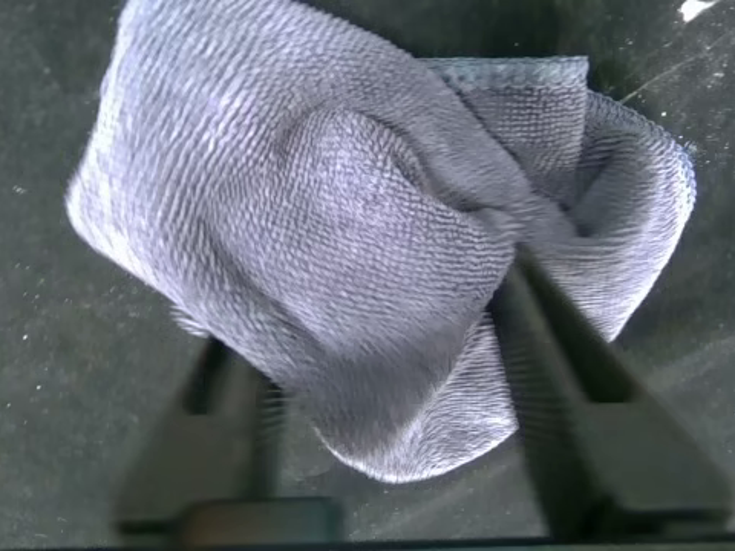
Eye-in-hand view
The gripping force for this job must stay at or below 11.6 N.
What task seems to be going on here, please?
Picking up or handling a cloth.
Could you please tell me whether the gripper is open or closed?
It is open.
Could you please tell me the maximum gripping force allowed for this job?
The maximum gripping force allowed is 11.6 N.
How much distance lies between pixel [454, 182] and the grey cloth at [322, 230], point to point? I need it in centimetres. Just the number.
3
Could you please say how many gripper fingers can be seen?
There are two gripper fingers in view.
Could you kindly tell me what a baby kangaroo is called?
A joey.
